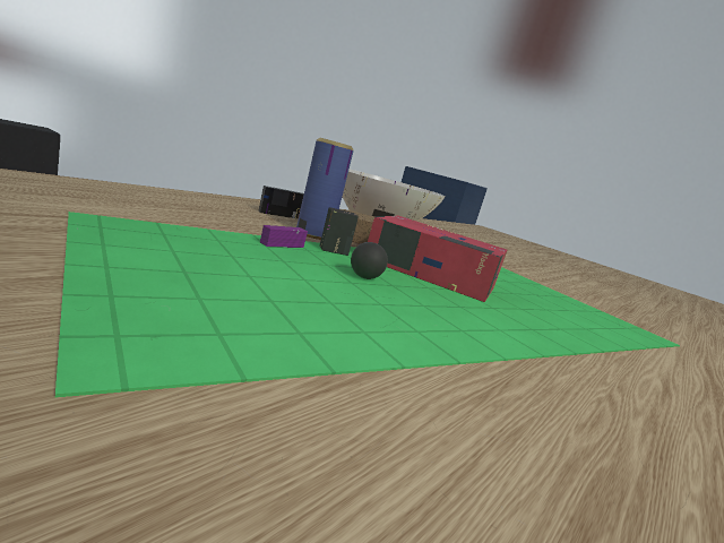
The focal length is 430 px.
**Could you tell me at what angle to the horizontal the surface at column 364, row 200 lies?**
around 52 deg

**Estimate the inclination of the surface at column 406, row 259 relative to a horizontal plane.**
around 90 deg

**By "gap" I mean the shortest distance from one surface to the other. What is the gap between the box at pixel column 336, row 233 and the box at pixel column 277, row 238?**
around 2.4cm

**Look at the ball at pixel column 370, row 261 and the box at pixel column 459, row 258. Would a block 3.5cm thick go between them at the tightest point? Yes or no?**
yes

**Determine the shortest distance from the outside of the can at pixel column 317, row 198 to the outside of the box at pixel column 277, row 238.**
around 6.6cm

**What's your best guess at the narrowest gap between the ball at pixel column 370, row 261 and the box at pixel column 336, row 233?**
around 6.7cm

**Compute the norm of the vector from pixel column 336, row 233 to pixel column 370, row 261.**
around 10.7cm

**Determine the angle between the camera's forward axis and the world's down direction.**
around 76 deg

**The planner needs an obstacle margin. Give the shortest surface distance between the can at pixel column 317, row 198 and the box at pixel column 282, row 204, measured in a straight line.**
around 7.9cm

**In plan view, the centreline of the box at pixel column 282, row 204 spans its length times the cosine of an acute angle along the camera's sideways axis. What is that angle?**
around 31 deg

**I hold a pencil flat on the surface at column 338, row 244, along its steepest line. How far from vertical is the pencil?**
around 0 deg

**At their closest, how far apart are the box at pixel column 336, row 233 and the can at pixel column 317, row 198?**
around 4.4cm

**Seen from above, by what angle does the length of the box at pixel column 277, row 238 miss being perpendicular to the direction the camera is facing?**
around 47 deg

